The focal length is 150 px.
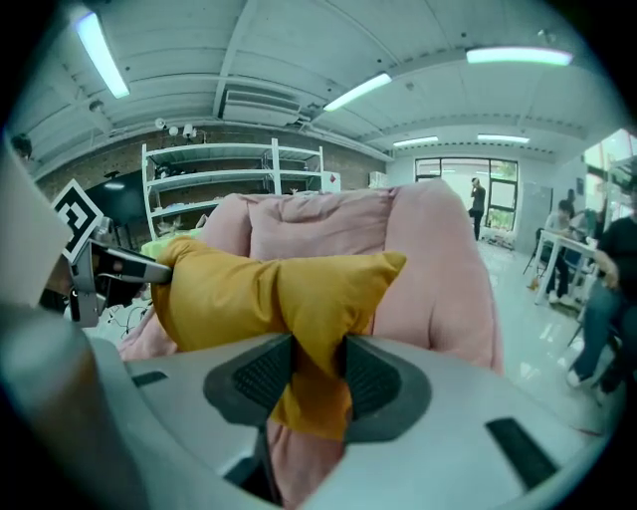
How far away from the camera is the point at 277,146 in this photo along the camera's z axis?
211.3 centimetres

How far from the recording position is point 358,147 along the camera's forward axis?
371.8cm

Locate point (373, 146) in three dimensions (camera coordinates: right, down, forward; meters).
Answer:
(1.755, -3.621, 4.065)

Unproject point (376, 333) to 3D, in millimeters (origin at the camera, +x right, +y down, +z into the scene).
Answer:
(104, 134, 248)

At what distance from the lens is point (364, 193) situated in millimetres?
310

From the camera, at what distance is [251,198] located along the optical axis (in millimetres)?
443

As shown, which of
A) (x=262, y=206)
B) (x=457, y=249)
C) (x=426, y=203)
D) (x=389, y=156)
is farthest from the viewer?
(x=389, y=156)

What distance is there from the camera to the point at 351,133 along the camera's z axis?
350.1 centimetres

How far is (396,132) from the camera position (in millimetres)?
2939

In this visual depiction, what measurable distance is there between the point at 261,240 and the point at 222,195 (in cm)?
277.3

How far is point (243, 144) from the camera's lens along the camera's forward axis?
1.817 metres

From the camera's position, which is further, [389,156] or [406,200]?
[389,156]

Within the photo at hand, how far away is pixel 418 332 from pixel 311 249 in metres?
0.244

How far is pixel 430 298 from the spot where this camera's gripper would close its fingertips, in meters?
0.171

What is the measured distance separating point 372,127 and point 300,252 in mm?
4554

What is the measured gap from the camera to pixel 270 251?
357 mm

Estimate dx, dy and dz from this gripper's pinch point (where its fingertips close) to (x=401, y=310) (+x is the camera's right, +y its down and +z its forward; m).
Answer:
(0.132, 0.025, 0.101)

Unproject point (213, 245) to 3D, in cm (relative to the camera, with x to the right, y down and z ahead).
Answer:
(-27.5, -3.5, 34.5)

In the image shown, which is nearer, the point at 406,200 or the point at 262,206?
the point at 406,200

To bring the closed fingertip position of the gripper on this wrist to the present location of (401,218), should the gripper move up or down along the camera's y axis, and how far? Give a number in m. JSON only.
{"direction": "up", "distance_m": 0.132}

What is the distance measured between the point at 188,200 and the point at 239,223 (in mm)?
2745

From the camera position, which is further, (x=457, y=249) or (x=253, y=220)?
(x=253, y=220)

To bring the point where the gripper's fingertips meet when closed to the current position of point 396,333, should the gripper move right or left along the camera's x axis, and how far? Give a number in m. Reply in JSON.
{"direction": "right", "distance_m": 0.127}

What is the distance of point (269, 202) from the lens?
38.0 centimetres

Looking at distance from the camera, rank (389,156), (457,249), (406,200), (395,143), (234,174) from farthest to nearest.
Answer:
(389,156)
(395,143)
(234,174)
(406,200)
(457,249)

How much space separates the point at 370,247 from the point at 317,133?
150.49 inches

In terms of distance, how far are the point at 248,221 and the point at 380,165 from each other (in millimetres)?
6052
